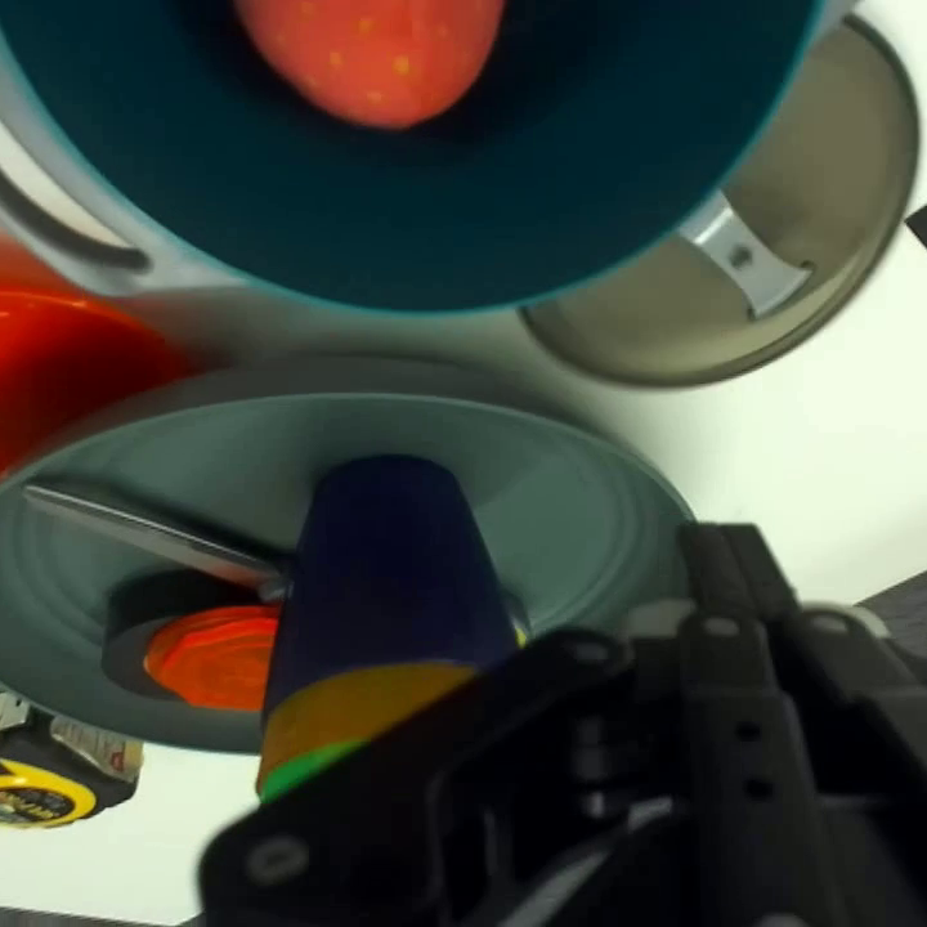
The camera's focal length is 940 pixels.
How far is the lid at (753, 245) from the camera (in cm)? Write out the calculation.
True span ≈ 11.5 cm
Endpoints: (604, 379), (915, 101)
Span in the image = √((915 − 604)² + (379 − 101)²) = 417 px
Depth = focal length × true span / span in the image = 940 × 11.5 / 417 = 25.9 cm
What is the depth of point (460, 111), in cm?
20.1
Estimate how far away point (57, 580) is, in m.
0.33
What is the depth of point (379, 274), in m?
0.17
